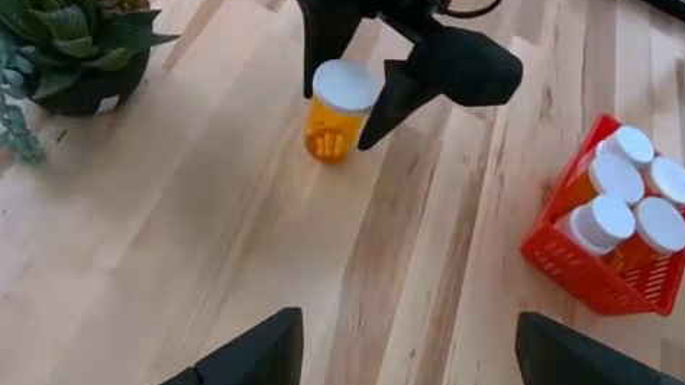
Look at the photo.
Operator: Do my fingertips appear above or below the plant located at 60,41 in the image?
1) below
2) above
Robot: 1)
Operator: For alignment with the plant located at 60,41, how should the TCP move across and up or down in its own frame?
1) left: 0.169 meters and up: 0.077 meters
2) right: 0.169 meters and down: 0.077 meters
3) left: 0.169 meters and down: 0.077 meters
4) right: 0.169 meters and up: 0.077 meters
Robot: 1)
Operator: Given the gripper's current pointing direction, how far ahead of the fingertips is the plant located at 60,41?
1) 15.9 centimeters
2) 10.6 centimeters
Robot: 1)
